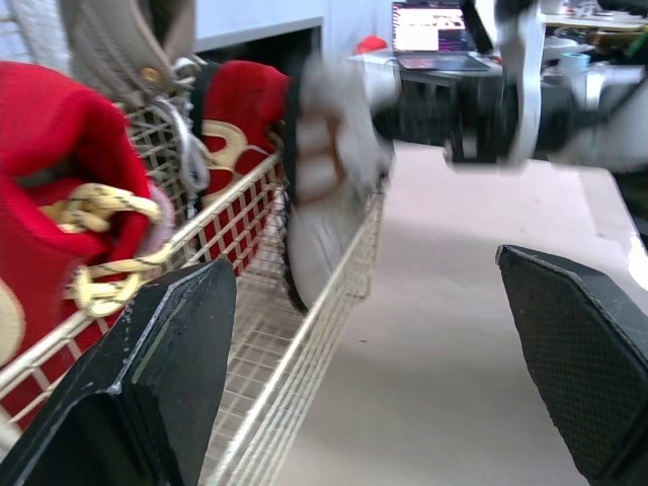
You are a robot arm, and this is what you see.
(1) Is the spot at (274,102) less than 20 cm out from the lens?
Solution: No.
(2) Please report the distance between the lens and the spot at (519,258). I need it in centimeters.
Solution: 9.0 cm.
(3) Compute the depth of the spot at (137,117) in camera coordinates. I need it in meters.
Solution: 0.231 m.
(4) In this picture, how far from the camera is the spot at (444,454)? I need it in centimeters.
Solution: 23.7 cm.
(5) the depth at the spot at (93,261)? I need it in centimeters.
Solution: 14.6 cm.
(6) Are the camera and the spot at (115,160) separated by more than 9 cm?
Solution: Yes.
